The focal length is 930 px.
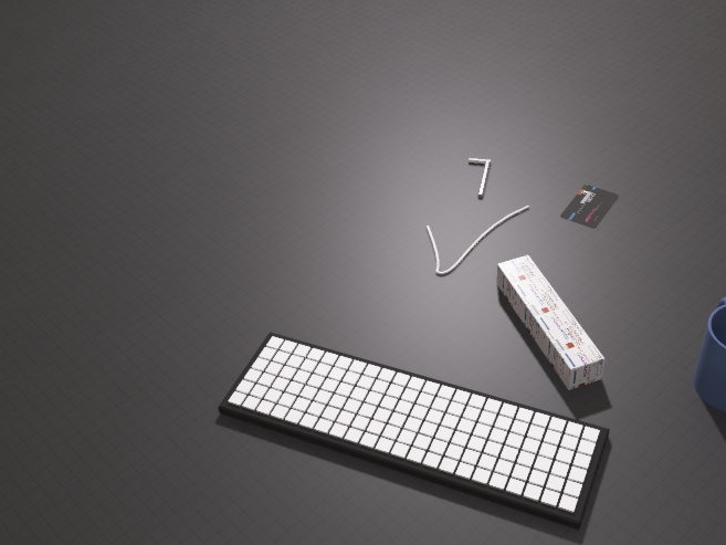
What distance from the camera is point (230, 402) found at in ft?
3.623

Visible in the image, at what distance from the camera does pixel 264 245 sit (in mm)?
1330

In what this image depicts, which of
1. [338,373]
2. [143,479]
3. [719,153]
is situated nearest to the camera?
[143,479]

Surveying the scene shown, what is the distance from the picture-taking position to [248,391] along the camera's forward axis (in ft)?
3.647

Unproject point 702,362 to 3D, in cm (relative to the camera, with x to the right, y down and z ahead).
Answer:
(38.6, 10.2, 105.4)

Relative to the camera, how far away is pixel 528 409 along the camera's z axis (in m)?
1.065

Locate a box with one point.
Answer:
[550,323]

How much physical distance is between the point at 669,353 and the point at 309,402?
0.440 m

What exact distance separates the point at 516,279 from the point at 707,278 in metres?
0.259

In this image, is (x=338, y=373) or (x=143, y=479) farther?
(x=338, y=373)

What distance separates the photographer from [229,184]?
4.734ft

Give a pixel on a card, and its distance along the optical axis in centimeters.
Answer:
(589, 206), 134.0 centimeters

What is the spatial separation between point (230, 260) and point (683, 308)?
0.613 meters

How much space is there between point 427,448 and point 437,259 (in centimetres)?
32.5

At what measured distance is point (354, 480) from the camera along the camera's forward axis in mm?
1029

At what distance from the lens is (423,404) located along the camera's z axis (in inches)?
42.45

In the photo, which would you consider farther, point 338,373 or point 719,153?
point 719,153

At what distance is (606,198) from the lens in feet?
4.430

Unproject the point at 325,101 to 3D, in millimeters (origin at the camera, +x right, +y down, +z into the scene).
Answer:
(-64, -293, 1595)
